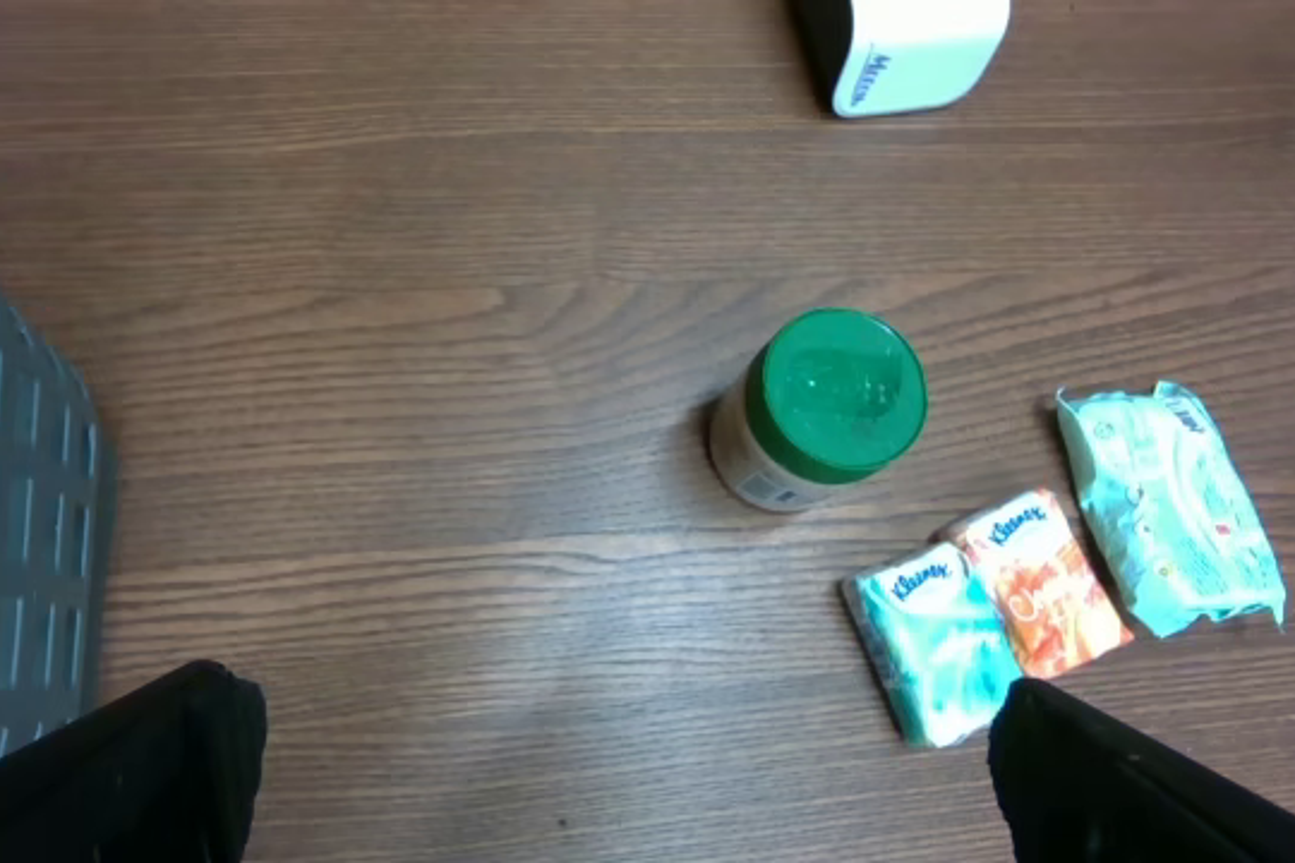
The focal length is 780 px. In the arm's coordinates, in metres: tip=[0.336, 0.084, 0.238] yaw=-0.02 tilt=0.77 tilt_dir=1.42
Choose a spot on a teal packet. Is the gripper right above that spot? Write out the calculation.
Teal packet: at (1173, 516)
Going straight down, the gripper lands at: (544, 687)
Error right in the image ≈ 0.287 m
Error up in the image ≈ 0.077 m
Image right, in the arm's axes = (cos(yaw), sin(yaw)) = (cos(-0.02), sin(-0.02)) = (1.000, -0.020)
Image up, in the arm's axes = (-sin(yaw), cos(yaw)) = (0.020, 1.000)
Move = error right × image right + error up × image up = 0.287 × (1.000, -0.020) + 0.077 × (0.020, 1.000) = (0.289, 0.071) m
New position = tip + move = (0.336, 0.084) + (0.289, 0.071) = (0.625, 0.155) m
Length of the move = √(0.289² + 0.071²) = 0.298 m
Lined up (within 0.02 m)? 0.298 ≥ 0.02, so no
